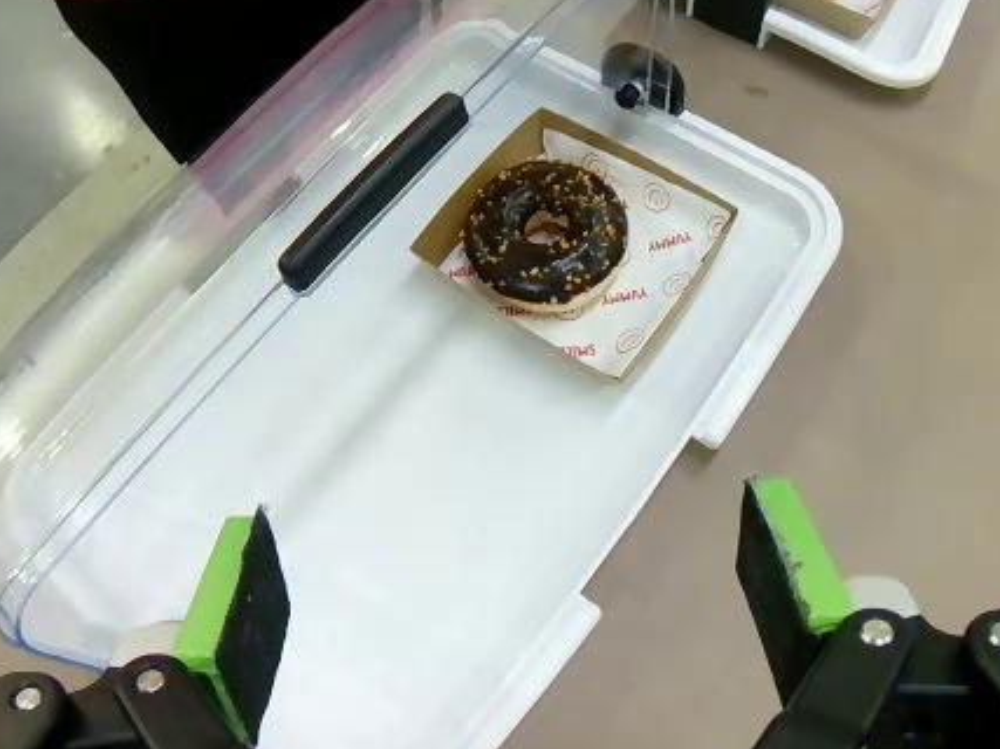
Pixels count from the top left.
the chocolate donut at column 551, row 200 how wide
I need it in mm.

The chocolate donut at column 551, row 200 has a width of 91 millimeters.

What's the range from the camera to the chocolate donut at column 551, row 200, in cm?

The distance from the camera to the chocolate donut at column 551, row 200 is 48.9 centimeters.

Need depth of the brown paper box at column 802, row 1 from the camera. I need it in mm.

In camera coordinates, the brown paper box at column 802, row 1 has a depth of 563 millimeters.

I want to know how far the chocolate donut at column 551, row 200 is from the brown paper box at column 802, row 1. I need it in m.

The Euclidean distance from the chocolate donut at column 551, row 200 to the brown paper box at column 802, row 1 measures 0.254 meters.

